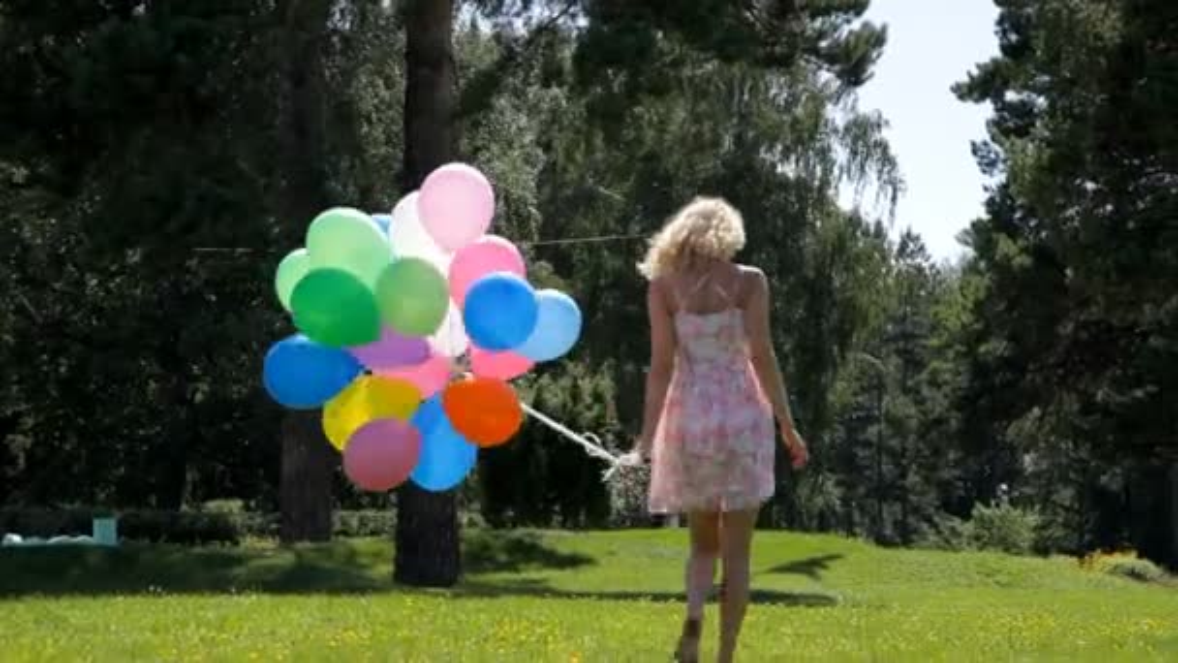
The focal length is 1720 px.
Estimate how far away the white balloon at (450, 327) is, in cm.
997.7
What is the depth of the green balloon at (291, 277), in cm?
996.9
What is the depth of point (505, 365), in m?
10.016
